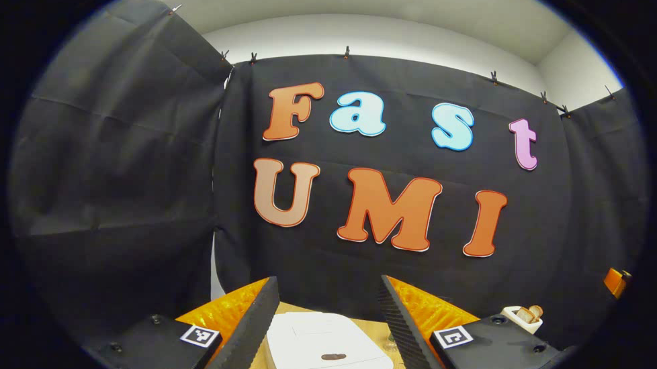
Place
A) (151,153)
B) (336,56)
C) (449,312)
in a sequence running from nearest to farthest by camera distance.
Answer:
1. (449,312)
2. (151,153)
3. (336,56)

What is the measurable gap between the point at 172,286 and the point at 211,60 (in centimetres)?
128.4

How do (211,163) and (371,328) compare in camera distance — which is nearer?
(371,328)

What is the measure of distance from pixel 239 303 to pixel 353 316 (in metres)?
0.89

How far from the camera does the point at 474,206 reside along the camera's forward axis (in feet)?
2.28

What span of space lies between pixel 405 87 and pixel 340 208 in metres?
0.66

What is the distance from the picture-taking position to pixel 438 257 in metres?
0.71

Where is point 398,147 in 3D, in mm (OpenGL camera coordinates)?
(269, 162, -790)

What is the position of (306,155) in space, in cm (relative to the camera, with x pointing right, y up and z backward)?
(-8.9, 13.3, -87.0)

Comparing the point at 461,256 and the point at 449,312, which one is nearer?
the point at 449,312

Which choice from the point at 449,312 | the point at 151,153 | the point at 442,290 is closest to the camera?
the point at 449,312

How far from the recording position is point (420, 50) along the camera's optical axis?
88.8 cm

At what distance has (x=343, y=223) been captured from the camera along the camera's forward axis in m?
0.81

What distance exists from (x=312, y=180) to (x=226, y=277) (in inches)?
30.70

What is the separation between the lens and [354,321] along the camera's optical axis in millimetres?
705

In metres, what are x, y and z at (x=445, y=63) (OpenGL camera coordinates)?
(0.626, 0.750, -0.853)

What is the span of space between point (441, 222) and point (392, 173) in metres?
0.29

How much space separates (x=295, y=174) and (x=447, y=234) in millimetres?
667

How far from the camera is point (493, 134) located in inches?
27.53

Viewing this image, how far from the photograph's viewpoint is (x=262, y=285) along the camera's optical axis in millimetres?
123

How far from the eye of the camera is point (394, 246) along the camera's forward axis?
0.75 m

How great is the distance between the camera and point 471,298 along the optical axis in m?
0.64

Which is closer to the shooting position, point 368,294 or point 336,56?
point 368,294
